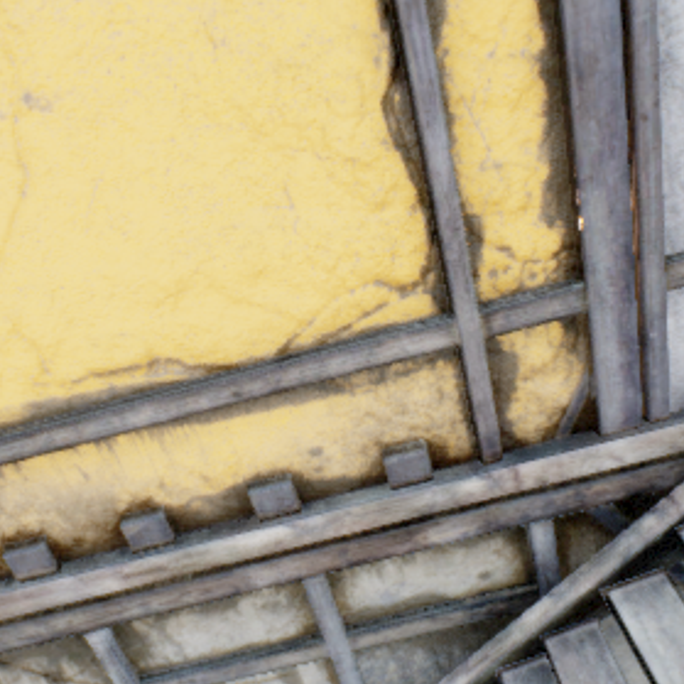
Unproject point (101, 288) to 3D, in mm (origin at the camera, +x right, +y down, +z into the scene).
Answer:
(-656, -150, 2080)

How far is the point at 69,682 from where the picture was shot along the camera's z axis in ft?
9.40

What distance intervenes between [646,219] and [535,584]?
1.39 m

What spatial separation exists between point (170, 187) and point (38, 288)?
47cm

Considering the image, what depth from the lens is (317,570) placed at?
2642 millimetres

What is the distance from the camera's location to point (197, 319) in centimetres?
217

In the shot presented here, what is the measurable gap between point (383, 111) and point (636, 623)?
174 centimetres

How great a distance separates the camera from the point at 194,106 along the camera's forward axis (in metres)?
1.85

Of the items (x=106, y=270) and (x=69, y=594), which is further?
(x=69, y=594)

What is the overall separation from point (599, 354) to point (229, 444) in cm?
114

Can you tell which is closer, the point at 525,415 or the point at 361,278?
the point at 361,278

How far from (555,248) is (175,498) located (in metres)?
1.39

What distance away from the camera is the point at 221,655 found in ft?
9.47

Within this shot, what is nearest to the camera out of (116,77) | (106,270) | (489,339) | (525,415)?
(116,77)

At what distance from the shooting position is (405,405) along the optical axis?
7.95 ft

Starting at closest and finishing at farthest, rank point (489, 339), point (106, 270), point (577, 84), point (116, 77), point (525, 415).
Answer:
point (116, 77)
point (577, 84)
point (106, 270)
point (489, 339)
point (525, 415)

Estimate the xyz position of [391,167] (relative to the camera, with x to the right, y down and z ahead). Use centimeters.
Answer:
(12, -45, 201)

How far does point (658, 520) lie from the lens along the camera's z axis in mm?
2591

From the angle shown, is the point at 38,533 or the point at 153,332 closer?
the point at 153,332

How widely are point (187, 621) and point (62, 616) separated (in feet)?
1.39

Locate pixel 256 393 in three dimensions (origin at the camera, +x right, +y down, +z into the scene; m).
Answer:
(-0.26, 0.15, 2.29)

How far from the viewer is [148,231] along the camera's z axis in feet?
6.60

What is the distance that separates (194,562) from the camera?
2.59 metres
